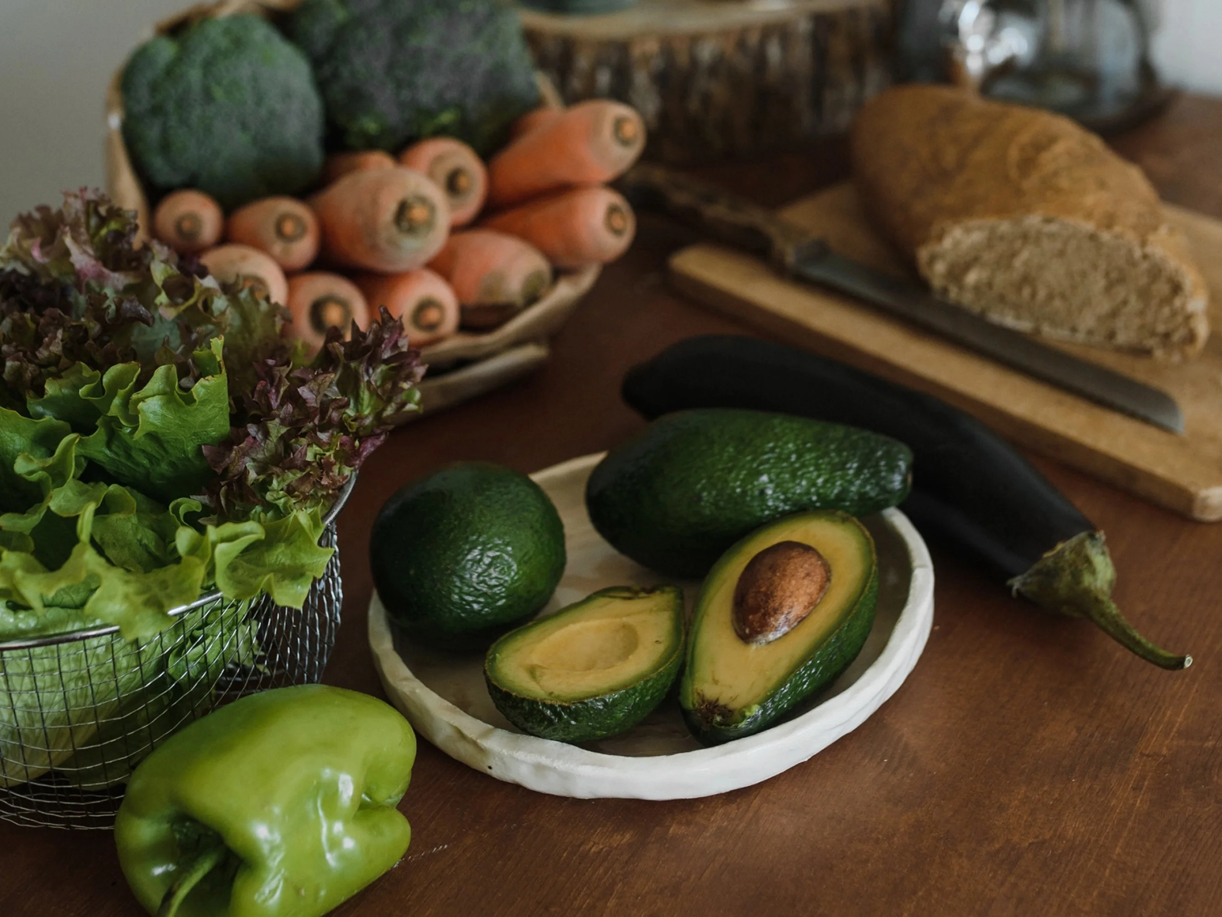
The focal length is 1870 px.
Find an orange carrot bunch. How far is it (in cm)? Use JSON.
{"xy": [425, 227], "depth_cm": 78.7}
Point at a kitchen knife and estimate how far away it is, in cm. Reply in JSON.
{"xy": [885, 292], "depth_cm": 87.1}
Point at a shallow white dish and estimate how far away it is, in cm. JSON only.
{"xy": [665, 731], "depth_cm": 64.7}
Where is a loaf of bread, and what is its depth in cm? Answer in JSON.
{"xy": [1028, 220], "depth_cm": 83.4}
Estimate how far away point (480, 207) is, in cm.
87.0
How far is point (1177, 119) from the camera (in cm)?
107.9
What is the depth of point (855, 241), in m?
0.941
